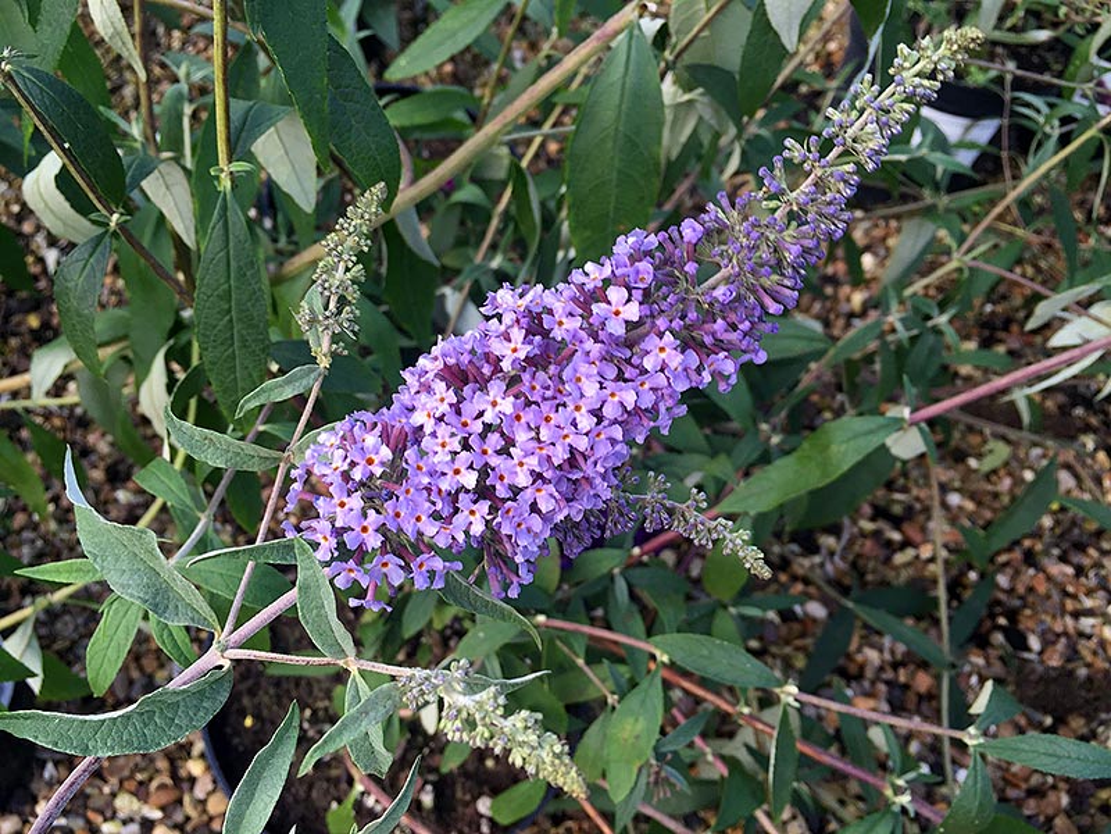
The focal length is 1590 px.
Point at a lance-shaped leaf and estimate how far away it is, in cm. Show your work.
Location: (617, 149)
Edges: (592, 257), (639, 27)
Apparent span = sqrt((639 - 592)^2 + (257 - 27)^2) = 235 px
Actual span: about 7.1 cm
Distance = focal length * actual span / apparent span = 1590 * 7.1 / 235 = 48.0 cm
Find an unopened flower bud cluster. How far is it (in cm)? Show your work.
Location: (492, 724)
Edges: (410, 674), (585, 783)
Apparent span = sqrt((585 - 410)^2 + (783 - 674)^2) = 206 px
Actual span: about 4.4 cm
Distance = focal length * actual span / apparent span = 1590 * 4.4 / 206 = 34.0 cm
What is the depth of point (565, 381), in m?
0.363
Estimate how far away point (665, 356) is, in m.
0.362
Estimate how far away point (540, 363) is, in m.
0.370
